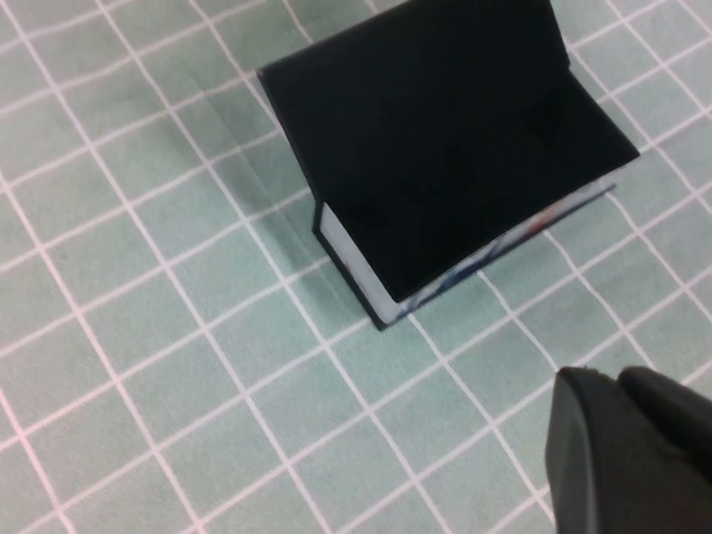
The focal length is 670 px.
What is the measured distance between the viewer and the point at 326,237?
1.130 ft

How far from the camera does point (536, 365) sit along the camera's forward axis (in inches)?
13.50

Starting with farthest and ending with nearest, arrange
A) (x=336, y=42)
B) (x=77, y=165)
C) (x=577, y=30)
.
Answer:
(x=577, y=30)
(x=77, y=165)
(x=336, y=42)

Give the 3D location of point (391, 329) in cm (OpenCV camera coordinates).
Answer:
(2.0, 2.7, 34.3)

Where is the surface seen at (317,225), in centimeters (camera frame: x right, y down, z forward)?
(-1.8, -2.6, 34.5)

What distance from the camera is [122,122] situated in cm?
37.1

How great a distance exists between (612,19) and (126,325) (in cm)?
34.5

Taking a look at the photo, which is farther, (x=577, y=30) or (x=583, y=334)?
(x=577, y=30)

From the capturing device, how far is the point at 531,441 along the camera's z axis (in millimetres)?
329

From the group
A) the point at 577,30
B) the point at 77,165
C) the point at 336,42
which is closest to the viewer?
the point at 336,42

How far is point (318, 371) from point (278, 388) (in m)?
0.021

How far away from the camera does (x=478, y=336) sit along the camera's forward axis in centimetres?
34.6

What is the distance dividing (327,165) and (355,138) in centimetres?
1.9

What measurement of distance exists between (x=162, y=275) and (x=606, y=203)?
9.66 inches

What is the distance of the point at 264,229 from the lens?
1.169ft

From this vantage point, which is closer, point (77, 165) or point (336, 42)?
point (336, 42)

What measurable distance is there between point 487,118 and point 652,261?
0.123 m

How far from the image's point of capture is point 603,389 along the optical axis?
0.093 metres

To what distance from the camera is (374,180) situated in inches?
12.69

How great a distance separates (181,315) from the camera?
0.336m

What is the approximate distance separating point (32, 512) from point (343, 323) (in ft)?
0.539

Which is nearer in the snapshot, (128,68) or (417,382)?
(417,382)

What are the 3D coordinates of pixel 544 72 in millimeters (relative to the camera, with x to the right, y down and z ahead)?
(99, -105, 349)
